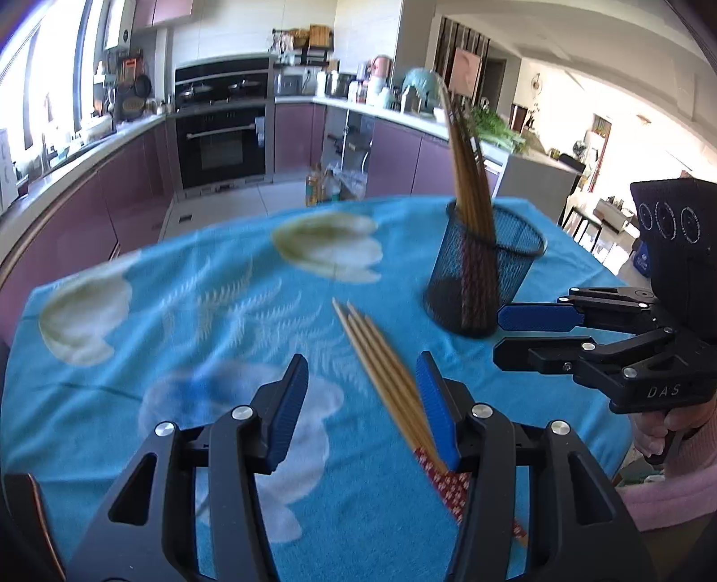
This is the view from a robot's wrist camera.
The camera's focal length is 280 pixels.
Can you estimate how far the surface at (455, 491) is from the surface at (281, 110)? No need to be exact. 249 centimetres or so.
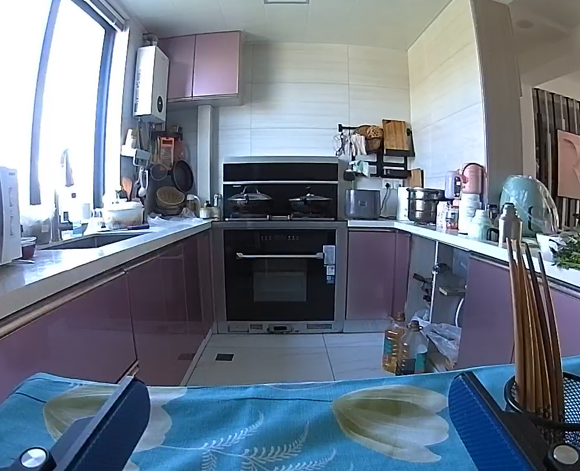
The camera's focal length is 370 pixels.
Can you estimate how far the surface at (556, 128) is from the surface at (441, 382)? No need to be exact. 406 centimetres or so.
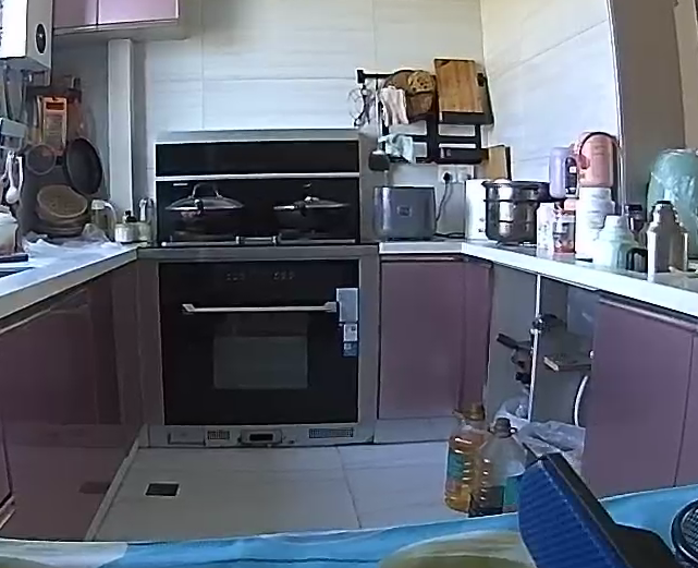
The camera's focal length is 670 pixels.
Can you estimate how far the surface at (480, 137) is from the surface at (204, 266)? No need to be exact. 148 centimetres or so.
